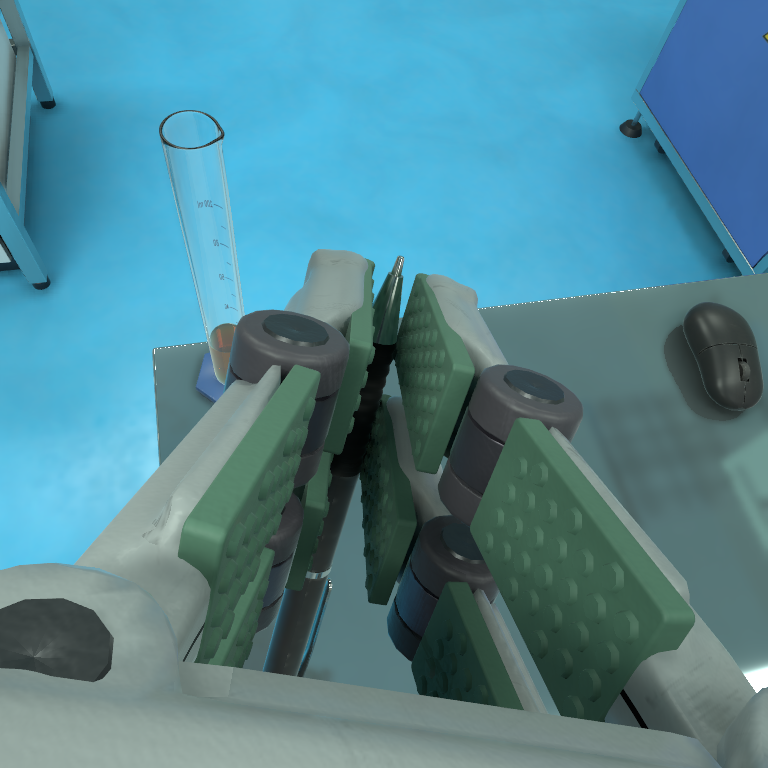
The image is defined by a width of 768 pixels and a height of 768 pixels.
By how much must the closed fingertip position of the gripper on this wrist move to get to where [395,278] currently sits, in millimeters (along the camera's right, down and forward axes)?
(6, -26, -1)

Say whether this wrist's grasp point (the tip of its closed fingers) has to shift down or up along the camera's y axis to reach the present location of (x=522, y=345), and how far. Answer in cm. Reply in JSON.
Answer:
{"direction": "up", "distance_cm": 4.0}

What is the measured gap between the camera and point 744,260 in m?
1.640

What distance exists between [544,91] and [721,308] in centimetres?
179.0

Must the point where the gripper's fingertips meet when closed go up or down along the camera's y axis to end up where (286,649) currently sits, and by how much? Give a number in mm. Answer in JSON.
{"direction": "down", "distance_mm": 68}

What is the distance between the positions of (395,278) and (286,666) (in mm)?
113

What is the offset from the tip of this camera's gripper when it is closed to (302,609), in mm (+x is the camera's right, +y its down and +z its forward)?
(-18, 54, 35)

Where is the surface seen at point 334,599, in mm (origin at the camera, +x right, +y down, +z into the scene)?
(-36, 155, 456)

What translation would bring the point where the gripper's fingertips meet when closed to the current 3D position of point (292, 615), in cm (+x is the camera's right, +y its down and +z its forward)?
(-2.1, 5.6, 3.7)

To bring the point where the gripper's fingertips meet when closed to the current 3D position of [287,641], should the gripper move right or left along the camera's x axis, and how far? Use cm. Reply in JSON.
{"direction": "left", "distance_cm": 2.2}

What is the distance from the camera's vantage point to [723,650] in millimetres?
61

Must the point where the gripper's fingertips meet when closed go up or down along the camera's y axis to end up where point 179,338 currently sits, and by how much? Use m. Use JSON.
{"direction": "up", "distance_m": 0.111}

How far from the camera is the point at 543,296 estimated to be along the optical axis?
1.670m

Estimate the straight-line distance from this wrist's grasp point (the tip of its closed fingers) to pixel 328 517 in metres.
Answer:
0.037

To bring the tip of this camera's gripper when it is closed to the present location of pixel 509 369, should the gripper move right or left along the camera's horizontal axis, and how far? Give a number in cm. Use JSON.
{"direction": "right", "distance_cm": 2.2}

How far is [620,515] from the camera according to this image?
0.069m

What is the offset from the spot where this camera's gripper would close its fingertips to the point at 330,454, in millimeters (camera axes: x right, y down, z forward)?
(-7, 9, -10)

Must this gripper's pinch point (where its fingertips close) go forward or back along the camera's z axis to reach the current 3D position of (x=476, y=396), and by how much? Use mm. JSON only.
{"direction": "back", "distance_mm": 38}

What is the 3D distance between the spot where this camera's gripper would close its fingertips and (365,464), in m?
0.020

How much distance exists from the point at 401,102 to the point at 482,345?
82.75 inches
